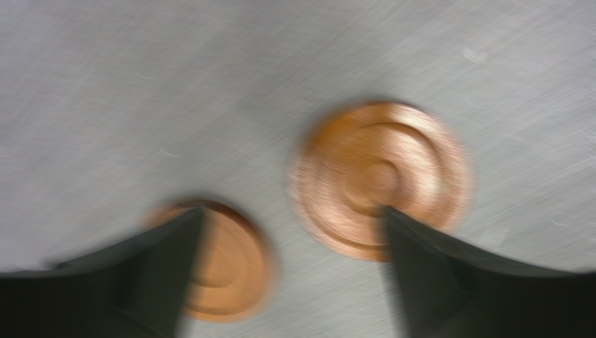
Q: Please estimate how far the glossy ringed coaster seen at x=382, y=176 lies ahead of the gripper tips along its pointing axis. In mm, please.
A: 40 mm.
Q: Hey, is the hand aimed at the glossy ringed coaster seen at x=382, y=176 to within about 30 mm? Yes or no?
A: No.
